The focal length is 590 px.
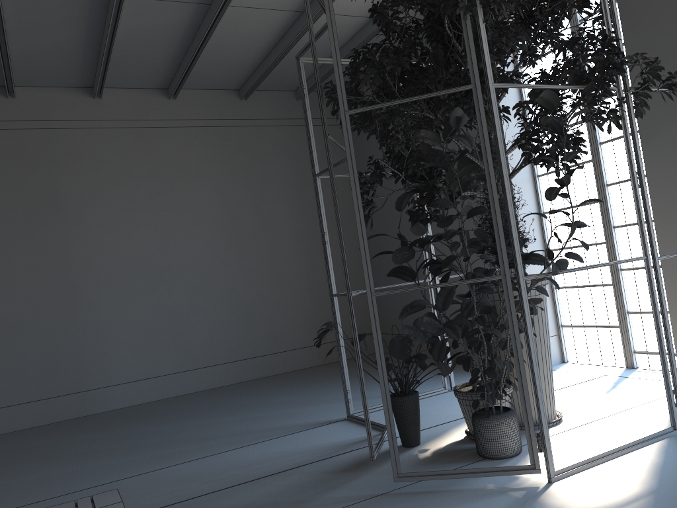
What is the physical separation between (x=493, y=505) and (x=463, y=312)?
1328mm

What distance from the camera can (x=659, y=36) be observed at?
4.58 meters

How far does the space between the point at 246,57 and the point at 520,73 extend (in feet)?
15.0

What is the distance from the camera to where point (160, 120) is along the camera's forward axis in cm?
833

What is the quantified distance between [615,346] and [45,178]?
23.2 ft

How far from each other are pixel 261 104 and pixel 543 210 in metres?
4.64

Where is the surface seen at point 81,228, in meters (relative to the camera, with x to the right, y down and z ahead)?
(-3.39, -0.34, 7.73)

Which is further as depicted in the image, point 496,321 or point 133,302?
point 133,302

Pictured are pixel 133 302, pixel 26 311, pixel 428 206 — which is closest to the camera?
pixel 428 206

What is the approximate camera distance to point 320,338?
4119mm

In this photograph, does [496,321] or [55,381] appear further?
[55,381]

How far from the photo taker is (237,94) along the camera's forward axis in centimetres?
888

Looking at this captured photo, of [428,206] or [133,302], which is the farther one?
[133,302]

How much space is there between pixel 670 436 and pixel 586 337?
2.60 meters

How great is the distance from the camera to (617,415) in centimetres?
430

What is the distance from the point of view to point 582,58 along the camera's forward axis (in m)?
4.63

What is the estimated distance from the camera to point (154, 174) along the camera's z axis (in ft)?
26.9

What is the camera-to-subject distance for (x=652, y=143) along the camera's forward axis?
472 cm

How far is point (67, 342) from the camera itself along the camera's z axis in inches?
296

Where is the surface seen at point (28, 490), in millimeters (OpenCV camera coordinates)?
(-2414, 1838, 4560)

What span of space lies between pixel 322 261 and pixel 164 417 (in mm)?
3549

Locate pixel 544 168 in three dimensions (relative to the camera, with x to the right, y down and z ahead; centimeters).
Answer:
(228, -95, 648)

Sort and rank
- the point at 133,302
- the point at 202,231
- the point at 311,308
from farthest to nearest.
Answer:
the point at 311,308 → the point at 202,231 → the point at 133,302
